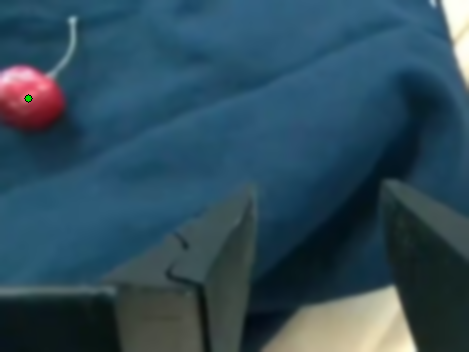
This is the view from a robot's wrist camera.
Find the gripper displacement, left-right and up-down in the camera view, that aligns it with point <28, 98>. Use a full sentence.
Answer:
Before approaching point <28, 98>, the arm must first move 10.4 centimetres left and 1.4 centimetres up.
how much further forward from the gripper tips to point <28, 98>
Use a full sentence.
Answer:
Along the gripper's pointing direction, point <28, 98> lies ahead of the fingertips by 4.8 centimetres.
